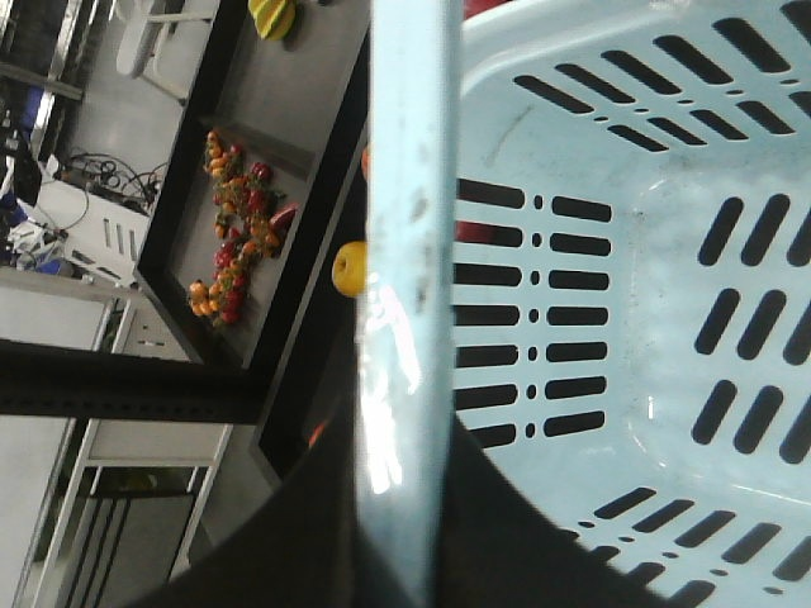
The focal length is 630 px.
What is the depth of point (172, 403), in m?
0.914
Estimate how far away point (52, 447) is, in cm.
153.6
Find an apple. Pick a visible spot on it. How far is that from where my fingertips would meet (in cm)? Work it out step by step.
Where the fingertips would meet: pixel (393, 433), depth ≈ 12.0 cm
Apple: pixel (350, 259), depth ≈ 88.2 cm
Ahead = object depth - fingertip depth = 88.2 - 12.0 = 76.2 cm
Right of the fingertips ≈ -6.0 cm
Down from the fingertips ≈ -5.5 cm
Straight-line distance = √(ahead² + right² + down²) = √(76.2² + (-6.0)² + (-5.5)²) = 76.6 cm
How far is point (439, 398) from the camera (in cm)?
8.2
